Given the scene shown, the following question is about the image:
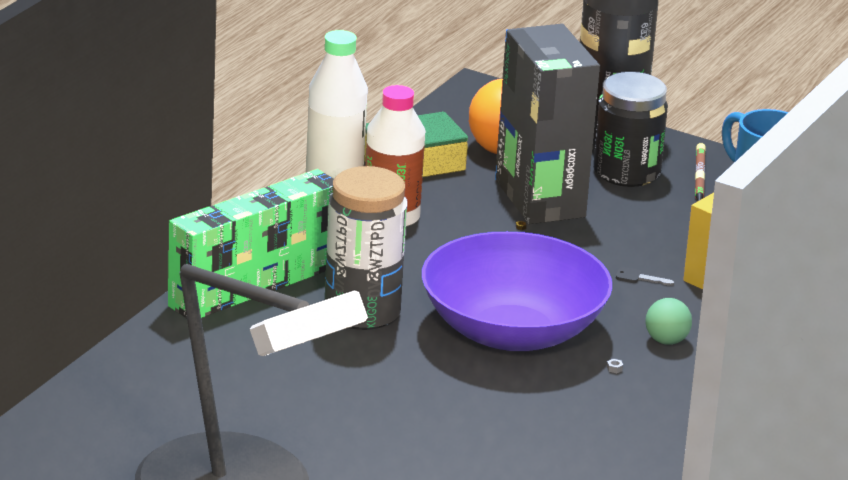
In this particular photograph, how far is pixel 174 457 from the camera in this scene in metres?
2.71

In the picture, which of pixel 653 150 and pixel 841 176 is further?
pixel 653 150

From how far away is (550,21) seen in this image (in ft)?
17.30

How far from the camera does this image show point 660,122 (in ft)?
10.46

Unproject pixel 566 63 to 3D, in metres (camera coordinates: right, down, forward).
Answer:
(0.137, -0.169, 3.072)

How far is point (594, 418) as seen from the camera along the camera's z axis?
2.83m

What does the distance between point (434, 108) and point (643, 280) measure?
39.6cm

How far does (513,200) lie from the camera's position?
3.17 m

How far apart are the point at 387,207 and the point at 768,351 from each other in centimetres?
68.2

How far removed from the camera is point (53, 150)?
336.1cm

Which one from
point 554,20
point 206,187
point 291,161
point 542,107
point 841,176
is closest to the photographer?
point 841,176

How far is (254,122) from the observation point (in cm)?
489.8

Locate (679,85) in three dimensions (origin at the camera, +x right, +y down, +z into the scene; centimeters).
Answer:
(40.6, -24.5, 509.0)

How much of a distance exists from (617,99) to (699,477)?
3.229 feet

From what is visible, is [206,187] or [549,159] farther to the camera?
[206,187]

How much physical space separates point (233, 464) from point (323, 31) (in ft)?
8.34

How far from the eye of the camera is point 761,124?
126.51 inches
